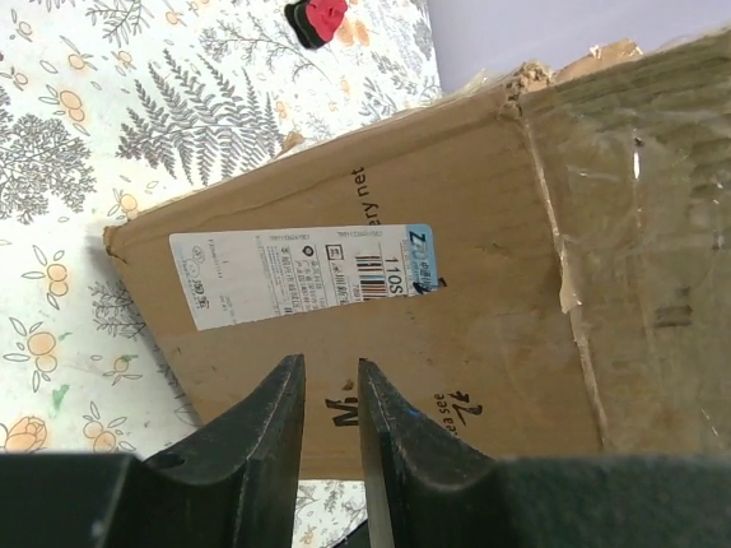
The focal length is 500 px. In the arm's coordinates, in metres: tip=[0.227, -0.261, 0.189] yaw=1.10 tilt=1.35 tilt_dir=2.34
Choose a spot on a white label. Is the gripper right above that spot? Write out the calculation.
White label: pixel (301, 270)
Where the gripper would land: (51, 402)
Gap right in the picture ~ 0.038 m
Gap up in the picture ~ 0.053 m
Picture right, in the arm's axes = (cos(yaw), sin(yaw)) = (cos(1.10), sin(1.10)) = (0.454, 0.891)
Picture up, in the arm's axes = (-sin(yaw), cos(yaw)) = (-0.891, 0.454)
Move = gap right * picture right + gap up * picture up = 0.038 * (0.454, 0.891) + 0.053 * (-0.891, 0.454) = (-0.030, 0.058) m
Goal = tip + move = (0.227, -0.261) + (-0.030, 0.058) = (0.197, -0.203) m
Length of the move = sqrt((-0.030)**2 + 0.058**2) = 0.065 m
Lined up (within 0.02 m)? 0.065 >= 0.02, so no
